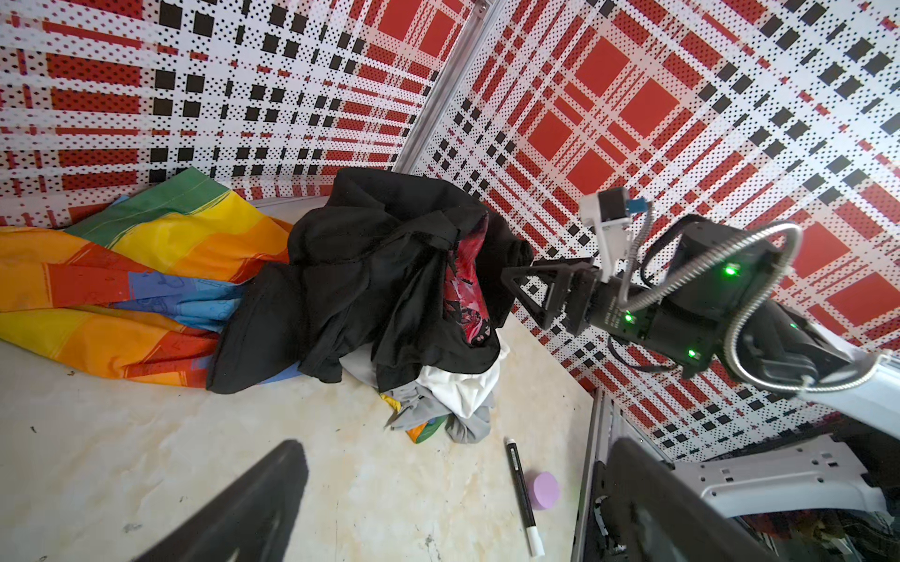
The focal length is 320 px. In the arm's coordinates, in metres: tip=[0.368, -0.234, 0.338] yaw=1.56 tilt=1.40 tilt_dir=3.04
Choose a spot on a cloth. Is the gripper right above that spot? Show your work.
Cloth: pixel (92, 279)
Where the gripper would land: below the picture
Error right in the picture ≈ -0.272 m
Error up in the picture ≈ 0.212 m
Picture right, in the arm's axes = (cos(yaw), sin(yaw)) = (cos(1.56), sin(1.56)) = (0.011, 1.000)
Picture up, in the arm's axes = (-sin(yaw), cos(yaw)) = (-1.000, 0.011)
Move = error right × picture right + error up × picture up = -0.272 × (0.011, 1.000) + 0.212 × (-1.000, 0.011) = (-0.215, -0.270) m
Goal = tip + move = (0.368, -0.234) + (-0.215, -0.270) = (0.153, -0.504) m
Length of the move = √((-0.215)² + (-0.270)²) = 0.345 m
Lined up (within 0.02 m)? 0.345 ≥ 0.02, so no
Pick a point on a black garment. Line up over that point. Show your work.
Black garment: pixel (361, 279)
Where the gripper would land: below the picture
Error right in the picture ≈ -0.031 m
Error up in the picture ≈ 0.225 m
Picture right, in the arm's axes = (cos(yaw), sin(yaw)) = (cos(1.56), sin(1.56)) = (0.011, 1.000)
Picture up, in the arm's axes = (-sin(yaw), cos(yaw)) = (-1.000, 0.011)
Move = error right × picture right + error up × picture up = -0.031 × (0.011, 1.000) + 0.225 × (-1.000, 0.011) = (-0.225, -0.029) m
Goal = tip + move = (0.368, -0.234) + (-0.225, -0.029) = (0.143, -0.263) m
Length of the move = √((-0.225)² + (-0.029)²) = 0.227 m
Already lined up (within 0.02 m)? 0.227 ≥ 0.02, so no
